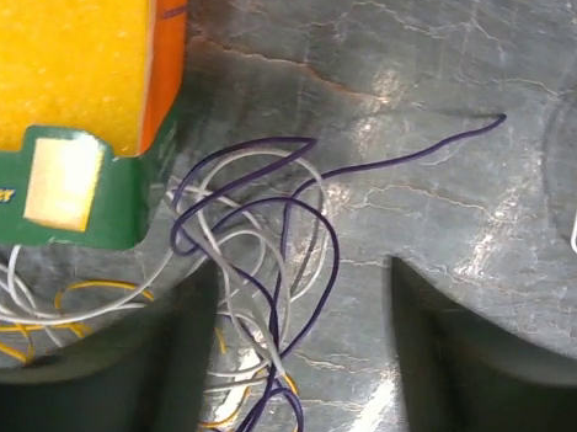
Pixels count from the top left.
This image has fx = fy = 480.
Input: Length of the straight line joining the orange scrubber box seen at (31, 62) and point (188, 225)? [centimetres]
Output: 9.9 centimetres.
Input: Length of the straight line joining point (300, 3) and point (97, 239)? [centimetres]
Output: 9.7 centimetres.
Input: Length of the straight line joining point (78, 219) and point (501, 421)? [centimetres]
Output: 9.2 centimetres.
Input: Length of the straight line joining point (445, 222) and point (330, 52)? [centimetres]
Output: 8.2 centimetres.
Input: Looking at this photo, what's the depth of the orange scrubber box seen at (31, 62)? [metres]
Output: 0.094 metres.
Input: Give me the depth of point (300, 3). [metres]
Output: 0.153 metres.
